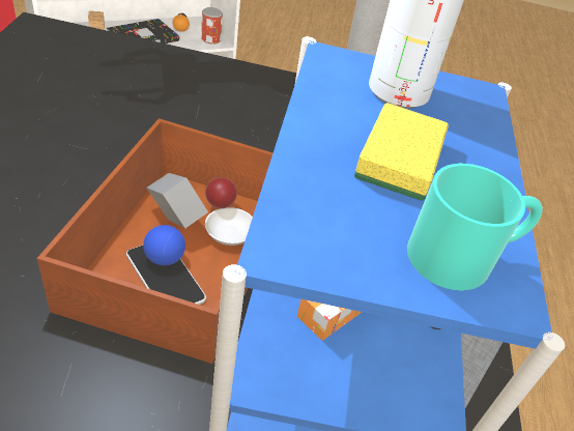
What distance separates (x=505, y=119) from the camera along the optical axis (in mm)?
701

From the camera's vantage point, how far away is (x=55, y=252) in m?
0.863

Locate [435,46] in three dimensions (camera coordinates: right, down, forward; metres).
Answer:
(0.159, -0.180, 0.630)

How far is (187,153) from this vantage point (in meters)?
1.135

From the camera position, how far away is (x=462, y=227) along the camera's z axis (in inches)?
17.35

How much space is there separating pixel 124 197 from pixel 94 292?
0.242m

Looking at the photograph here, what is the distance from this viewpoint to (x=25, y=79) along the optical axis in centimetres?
135.2

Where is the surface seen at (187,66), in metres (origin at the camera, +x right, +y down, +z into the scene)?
(-0.243, -0.363, 1.489)

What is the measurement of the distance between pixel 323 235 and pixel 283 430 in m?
0.404

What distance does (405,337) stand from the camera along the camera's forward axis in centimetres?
69.3

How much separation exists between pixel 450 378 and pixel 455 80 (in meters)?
0.375

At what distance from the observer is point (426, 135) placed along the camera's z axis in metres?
0.601

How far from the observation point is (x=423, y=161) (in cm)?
56.6

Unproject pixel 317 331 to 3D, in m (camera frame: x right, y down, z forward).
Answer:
(0.035, 0.133, 0.673)

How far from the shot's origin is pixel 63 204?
3.561ft
